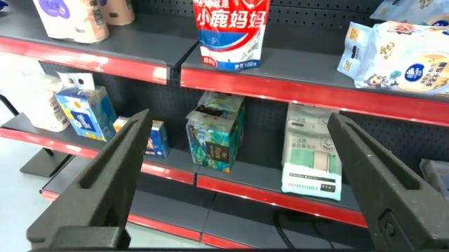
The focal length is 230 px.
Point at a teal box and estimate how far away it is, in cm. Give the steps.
Position in the image: (86, 105)
Endpoints: (78, 88), (100, 140)
Span in the image = √((100 - 78)² + (140 - 88)²) = 56 px
Real span ≈ 18.6 cm
Depth = focal length × real span / span in the image = 230 × 18.6 / 56 = 76.4 cm
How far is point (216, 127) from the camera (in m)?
0.645
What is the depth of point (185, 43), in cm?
56.7
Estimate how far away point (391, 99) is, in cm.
42.5
